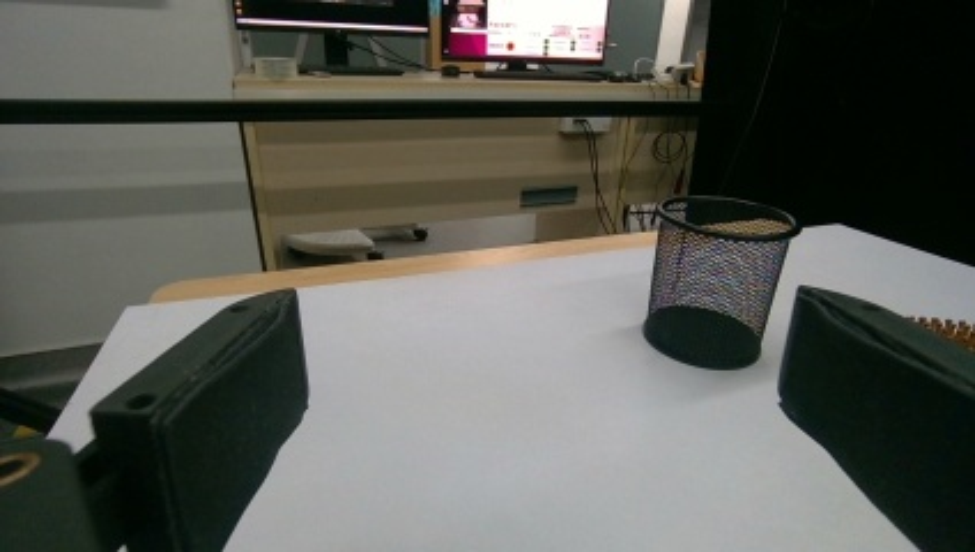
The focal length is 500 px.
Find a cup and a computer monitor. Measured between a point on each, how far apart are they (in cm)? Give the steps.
Cup: pixel (725, 235), depth ≈ 30.0 cm
Computer monitor: pixel (516, 33), depth ≈ 172.9 cm
Gap across the image ≈ 82.1 cm
Depth gap = 172.9 − 30.0 = 142.9 cm
Total distance = √(gap across the image² + depth gap²) = √(82.1² + 142.9²) = 164.8 cm
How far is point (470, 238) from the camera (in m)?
2.314
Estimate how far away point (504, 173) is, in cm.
159.4
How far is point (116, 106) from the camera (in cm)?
87.8
